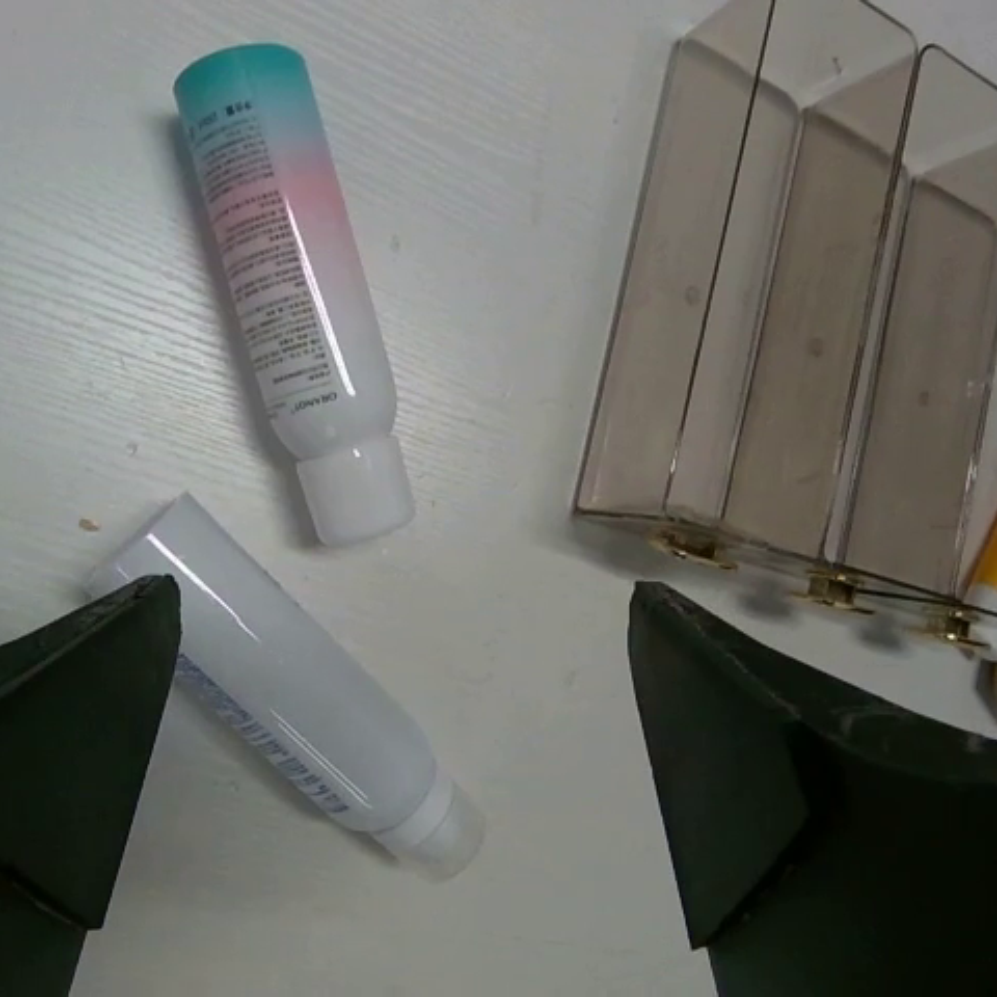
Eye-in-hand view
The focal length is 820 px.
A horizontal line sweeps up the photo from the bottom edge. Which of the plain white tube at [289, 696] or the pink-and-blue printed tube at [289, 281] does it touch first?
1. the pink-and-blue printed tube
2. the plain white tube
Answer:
2
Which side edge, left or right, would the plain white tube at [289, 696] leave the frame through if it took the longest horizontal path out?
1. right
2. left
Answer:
1
